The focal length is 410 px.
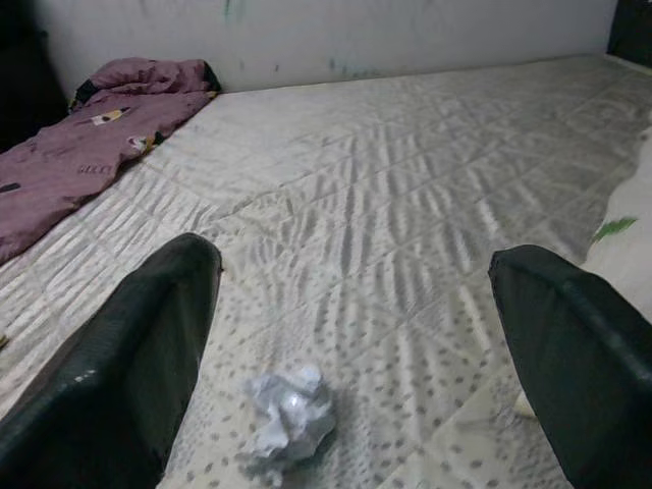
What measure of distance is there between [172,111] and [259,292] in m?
0.858

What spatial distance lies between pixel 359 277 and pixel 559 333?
1.382 feet

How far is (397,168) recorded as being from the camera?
2.421ft

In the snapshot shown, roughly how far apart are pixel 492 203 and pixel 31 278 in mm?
678

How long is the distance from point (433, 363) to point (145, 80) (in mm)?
1320

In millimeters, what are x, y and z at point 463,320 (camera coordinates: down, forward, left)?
(79, 419, -139)

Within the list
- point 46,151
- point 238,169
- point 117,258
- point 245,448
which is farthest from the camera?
point 46,151

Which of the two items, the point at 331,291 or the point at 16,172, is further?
the point at 16,172

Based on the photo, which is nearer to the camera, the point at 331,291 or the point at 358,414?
the point at 358,414

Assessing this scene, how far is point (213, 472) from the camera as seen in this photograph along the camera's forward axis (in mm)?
320

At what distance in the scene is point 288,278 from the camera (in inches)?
20.08

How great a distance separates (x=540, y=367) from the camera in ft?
0.267

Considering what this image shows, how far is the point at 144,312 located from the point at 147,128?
111.1 cm

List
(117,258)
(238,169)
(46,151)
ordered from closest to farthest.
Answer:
1. (117,258)
2. (238,169)
3. (46,151)

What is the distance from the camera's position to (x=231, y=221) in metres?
0.656

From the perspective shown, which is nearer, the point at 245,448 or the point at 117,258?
the point at 245,448

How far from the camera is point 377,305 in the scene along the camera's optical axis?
0.452m

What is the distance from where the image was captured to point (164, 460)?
72 millimetres

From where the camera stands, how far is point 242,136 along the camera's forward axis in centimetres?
99.5

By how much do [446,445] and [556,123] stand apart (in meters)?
0.749

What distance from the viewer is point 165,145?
1012mm

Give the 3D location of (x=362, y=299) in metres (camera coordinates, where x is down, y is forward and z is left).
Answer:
(0.063, 0.463, -0.041)

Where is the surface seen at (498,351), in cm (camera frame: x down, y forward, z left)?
(10.1, 38.1, -16.0)
